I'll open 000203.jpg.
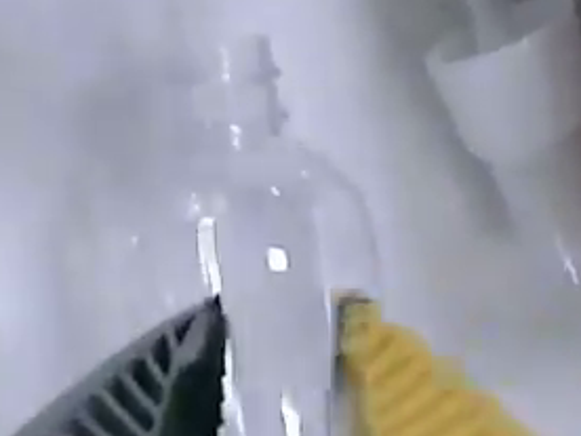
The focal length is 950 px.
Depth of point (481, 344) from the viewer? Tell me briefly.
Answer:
Roughly 0.160 m.
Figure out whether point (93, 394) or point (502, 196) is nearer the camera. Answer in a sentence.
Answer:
That would be point (93, 394).
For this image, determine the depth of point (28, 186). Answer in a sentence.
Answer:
I'd estimate 0.149 m.
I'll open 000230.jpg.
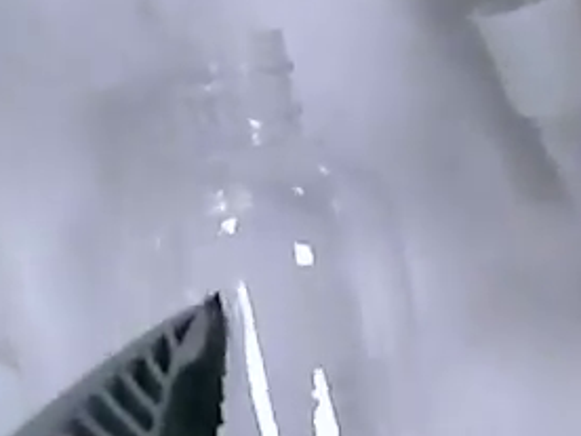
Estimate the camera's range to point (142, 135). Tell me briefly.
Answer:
Somewhere near 0.147 m.
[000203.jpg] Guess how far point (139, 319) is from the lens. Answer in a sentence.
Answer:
I'd estimate 0.158 m.
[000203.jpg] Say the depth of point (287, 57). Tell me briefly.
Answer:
0.142 m from the camera.
